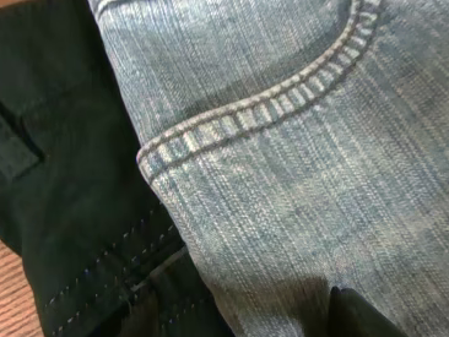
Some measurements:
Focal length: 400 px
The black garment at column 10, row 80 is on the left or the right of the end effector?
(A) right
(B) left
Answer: B
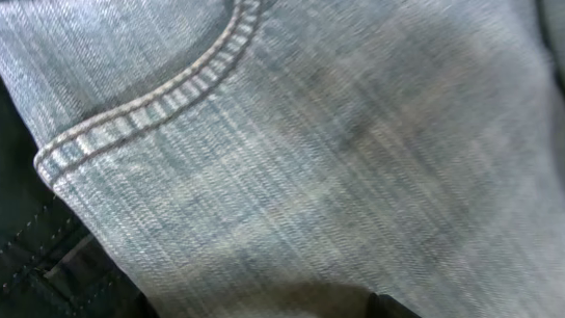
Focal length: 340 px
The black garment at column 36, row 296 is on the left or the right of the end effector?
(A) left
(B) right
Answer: A
